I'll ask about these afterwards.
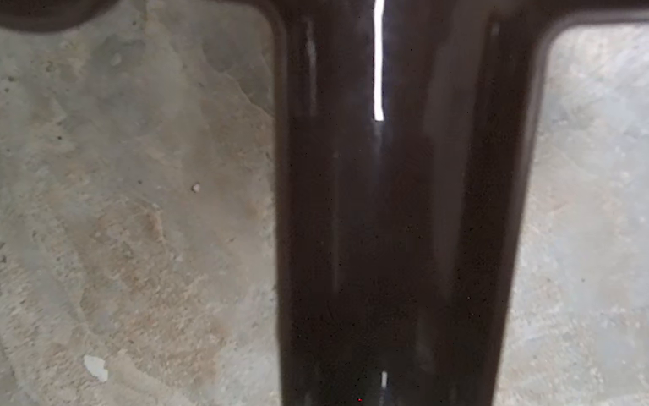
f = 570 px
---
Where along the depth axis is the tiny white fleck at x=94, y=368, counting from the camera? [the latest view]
That's 16.9 cm.
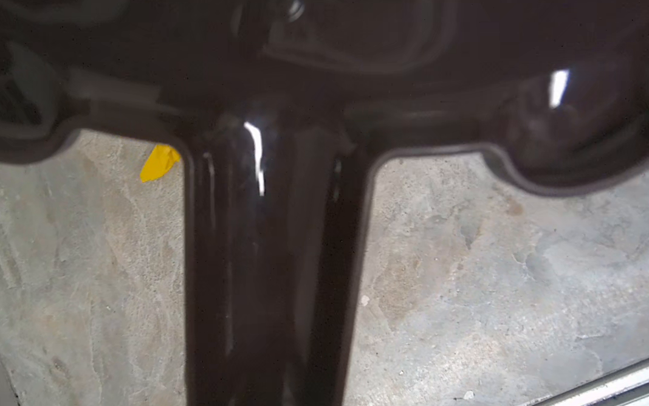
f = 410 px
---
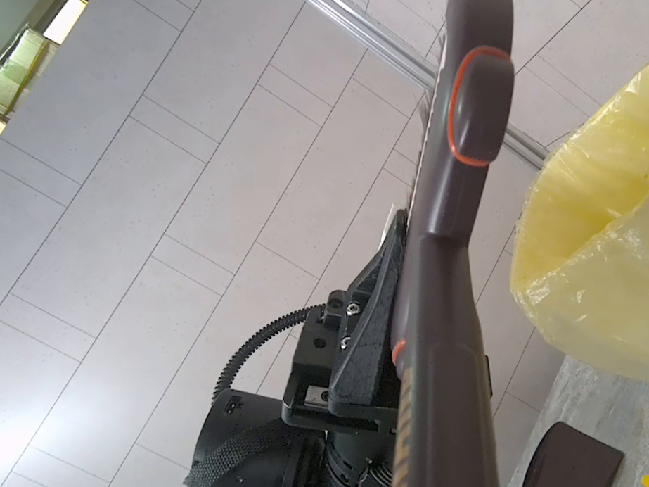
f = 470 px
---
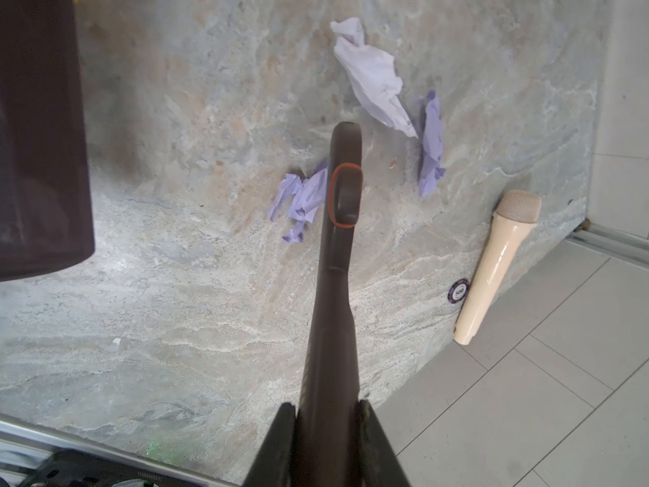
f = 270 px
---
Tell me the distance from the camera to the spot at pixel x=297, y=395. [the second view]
It's roughly 7.6 cm from the lens.
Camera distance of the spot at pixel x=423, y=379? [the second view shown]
36.9 cm or so.
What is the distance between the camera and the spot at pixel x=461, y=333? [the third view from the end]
It's 36.7 cm away.
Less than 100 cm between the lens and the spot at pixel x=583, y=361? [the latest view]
Yes
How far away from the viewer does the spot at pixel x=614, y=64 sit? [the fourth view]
Roughly 39.0 cm from the viewpoint.
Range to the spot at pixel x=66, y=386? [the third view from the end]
40.5 cm from the camera.
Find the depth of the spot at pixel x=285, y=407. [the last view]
It's roughly 8.3 cm from the lens.
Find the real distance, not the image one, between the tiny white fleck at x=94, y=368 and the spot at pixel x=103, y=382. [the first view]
Approximately 0.5 cm.
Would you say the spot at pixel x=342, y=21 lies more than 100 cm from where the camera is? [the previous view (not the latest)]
No
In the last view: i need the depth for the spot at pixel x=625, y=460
Depth: 34.5 cm.
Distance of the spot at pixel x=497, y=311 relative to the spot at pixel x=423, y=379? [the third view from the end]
My estimate is 8.2 cm.
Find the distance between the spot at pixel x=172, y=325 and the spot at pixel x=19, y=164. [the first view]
~5.2 cm
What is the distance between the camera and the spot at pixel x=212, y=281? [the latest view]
The depth is 25.0 cm.
